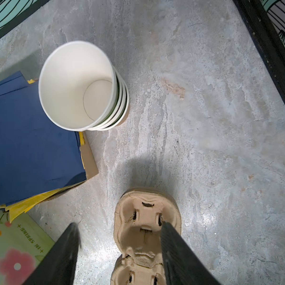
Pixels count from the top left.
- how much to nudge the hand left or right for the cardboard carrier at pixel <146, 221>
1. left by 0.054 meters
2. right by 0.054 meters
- 2
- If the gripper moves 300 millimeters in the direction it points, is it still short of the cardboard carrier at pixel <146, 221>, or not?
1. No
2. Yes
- 1
